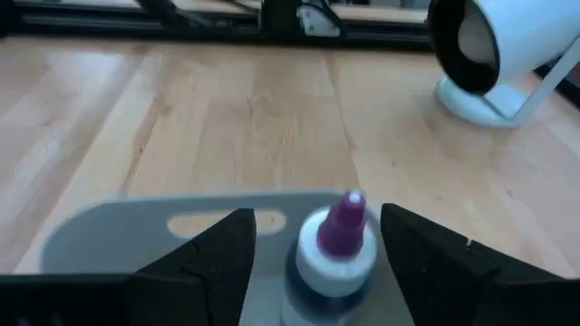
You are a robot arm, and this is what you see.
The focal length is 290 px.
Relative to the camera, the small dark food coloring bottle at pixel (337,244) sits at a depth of 11 cm.
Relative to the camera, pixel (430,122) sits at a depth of 32 cm.
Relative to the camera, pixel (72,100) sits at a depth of 30 cm.
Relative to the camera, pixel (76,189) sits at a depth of 23 cm.
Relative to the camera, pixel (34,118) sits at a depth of 28 cm.
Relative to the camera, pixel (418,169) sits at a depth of 27 cm.
